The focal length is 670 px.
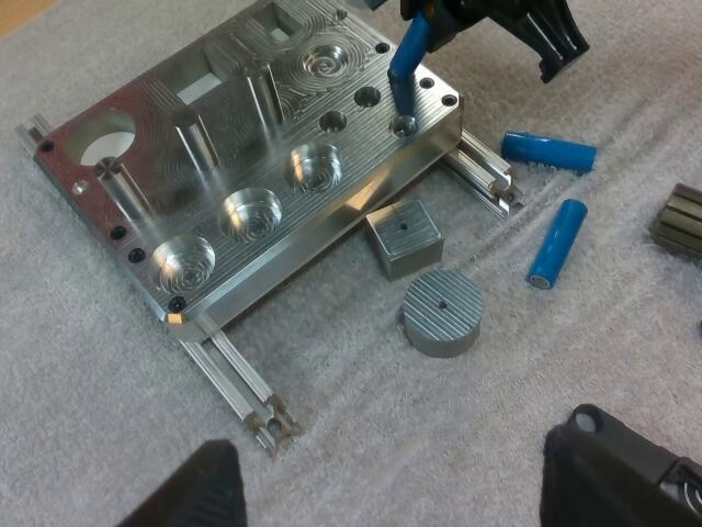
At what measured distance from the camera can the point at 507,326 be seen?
43.4 centimetres

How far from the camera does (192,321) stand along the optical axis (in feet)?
1.314

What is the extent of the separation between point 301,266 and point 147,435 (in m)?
0.143

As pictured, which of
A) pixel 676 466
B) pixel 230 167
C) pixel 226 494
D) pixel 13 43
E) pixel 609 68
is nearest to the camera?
pixel 226 494

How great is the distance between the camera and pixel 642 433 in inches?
15.60

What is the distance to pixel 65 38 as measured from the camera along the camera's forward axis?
0.591m

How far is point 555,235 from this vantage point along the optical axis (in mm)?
446

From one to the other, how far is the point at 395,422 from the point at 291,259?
122 mm

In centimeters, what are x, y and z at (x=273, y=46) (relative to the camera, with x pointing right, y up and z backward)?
(-6.6, 16.6, -48.9)

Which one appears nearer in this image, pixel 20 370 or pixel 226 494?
pixel 226 494

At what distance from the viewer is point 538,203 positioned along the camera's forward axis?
0.475m

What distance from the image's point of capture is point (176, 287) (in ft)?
1.323

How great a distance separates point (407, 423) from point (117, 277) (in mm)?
228

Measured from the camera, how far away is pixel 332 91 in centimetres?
46.5

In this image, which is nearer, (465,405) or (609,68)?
(465,405)

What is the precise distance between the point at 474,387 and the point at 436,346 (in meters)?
0.036

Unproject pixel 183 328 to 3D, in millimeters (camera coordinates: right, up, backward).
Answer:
(-109, -32, -403)

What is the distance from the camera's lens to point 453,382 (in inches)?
16.51

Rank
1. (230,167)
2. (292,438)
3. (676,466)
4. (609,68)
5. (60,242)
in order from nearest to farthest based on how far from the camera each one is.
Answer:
(676,466), (292,438), (230,167), (60,242), (609,68)

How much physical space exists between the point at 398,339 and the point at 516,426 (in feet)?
0.296

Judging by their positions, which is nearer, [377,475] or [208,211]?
[377,475]

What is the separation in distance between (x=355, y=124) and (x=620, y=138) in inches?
7.86

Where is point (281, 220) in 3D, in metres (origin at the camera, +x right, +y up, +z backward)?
(-0.052, 0.035, -0.420)
